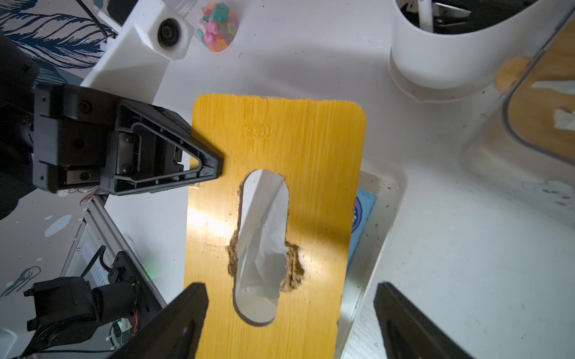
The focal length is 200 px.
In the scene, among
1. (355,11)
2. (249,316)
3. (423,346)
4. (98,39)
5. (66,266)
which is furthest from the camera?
(66,266)

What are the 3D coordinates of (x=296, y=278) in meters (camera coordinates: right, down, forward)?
(0.005, 0.066, 0.140)

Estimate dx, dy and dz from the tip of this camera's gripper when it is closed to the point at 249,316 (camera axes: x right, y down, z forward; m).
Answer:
(-0.030, 0.047, 0.056)

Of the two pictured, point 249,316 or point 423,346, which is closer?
point 423,346

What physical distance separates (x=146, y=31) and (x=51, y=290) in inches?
16.30

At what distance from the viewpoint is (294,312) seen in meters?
0.14

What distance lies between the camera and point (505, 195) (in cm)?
19.6

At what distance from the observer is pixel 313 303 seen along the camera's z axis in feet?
0.46

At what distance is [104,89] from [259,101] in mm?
111

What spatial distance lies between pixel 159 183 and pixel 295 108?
10.9 cm

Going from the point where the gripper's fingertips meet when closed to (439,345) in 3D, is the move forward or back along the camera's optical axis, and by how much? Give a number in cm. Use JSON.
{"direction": "back", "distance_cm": 3.5}

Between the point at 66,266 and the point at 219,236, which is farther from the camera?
the point at 66,266

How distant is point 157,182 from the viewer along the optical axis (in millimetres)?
144

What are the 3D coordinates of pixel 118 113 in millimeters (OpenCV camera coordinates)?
(-112, -39, 133)

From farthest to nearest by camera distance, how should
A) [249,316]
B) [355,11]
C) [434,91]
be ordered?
[355,11]
[434,91]
[249,316]

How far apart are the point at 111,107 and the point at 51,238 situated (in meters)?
0.67

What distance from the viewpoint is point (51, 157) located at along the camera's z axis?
118 mm

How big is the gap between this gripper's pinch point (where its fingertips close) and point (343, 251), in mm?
52

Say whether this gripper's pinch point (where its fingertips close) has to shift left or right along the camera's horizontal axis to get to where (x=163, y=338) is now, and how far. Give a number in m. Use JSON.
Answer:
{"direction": "left", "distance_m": 0.042}

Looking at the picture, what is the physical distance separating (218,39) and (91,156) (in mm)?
347

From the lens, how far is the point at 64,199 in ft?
1.68

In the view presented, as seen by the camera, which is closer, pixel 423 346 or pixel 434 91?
pixel 423 346

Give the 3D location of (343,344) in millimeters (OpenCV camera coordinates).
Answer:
(65, 184, 239)

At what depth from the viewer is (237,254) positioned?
0.496 ft

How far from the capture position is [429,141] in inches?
9.07

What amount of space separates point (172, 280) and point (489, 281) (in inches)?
18.14

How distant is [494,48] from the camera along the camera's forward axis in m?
0.15
